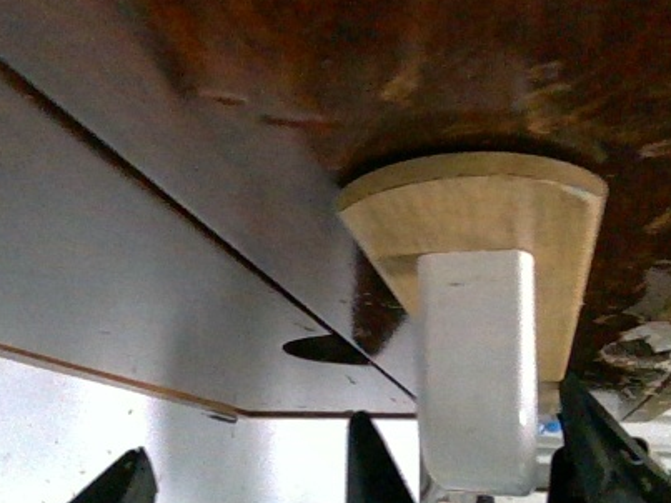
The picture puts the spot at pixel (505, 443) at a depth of 3.1 inches.
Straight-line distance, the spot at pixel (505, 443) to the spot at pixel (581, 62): 1.8 inches.
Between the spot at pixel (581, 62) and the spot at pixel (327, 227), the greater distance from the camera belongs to the spot at pixel (327, 227).
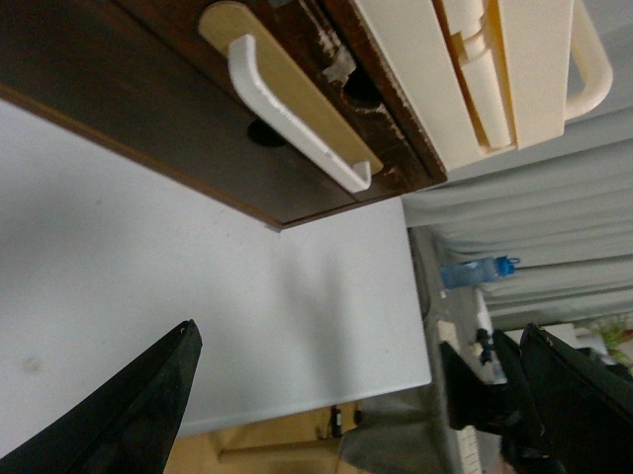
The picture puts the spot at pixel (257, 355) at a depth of 15.7 inches.
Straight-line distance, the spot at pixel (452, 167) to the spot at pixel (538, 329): 12.1 inches.
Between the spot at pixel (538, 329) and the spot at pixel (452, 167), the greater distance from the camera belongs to the spot at pixel (452, 167).
